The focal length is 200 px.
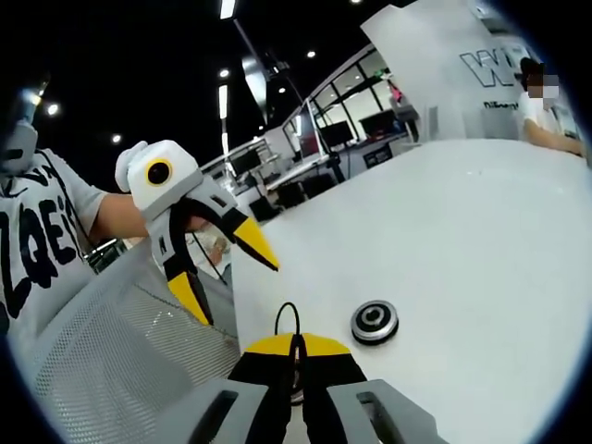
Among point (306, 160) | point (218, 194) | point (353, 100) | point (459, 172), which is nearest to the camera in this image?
point (218, 194)

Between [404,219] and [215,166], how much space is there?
157.49 inches

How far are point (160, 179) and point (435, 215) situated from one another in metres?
0.357

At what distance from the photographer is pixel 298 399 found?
113 millimetres

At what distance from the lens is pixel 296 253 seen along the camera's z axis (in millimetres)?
352

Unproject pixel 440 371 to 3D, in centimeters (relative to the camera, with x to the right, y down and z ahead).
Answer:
(10.4, 9.9, 8.8)

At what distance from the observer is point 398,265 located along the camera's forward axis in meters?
0.210

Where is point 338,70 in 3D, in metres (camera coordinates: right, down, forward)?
(0.649, -2.670, 2.305)

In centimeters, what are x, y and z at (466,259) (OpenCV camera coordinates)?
(18.4, 2.7, 15.4)

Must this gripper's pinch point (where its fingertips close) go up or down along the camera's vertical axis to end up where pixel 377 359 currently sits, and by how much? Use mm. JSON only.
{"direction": "down", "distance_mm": 39}

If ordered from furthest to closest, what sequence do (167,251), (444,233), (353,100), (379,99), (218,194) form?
(353,100) → (379,99) → (444,233) → (218,194) → (167,251)

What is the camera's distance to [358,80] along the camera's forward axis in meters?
2.215

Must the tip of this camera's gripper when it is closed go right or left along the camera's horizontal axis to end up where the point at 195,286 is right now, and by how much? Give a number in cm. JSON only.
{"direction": "left", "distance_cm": 8.7}

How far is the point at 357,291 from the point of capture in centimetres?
20.7

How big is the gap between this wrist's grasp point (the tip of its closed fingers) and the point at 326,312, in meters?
0.084

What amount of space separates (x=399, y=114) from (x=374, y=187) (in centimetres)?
172.1

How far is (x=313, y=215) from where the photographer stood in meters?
0.487

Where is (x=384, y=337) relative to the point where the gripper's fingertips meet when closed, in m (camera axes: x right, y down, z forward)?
(0.071, 0.027, 0.017)

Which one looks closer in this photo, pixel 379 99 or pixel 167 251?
pixel 167 251

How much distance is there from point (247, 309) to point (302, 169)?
543 millimetres

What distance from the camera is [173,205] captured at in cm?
17.2

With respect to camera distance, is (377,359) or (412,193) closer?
(377,359)

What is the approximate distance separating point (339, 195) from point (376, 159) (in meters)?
1.409

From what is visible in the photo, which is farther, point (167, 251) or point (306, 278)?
point (306, 278)

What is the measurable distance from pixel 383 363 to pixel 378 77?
310.3cm

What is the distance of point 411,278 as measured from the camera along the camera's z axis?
0.182 m

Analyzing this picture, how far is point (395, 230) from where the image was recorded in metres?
0.270
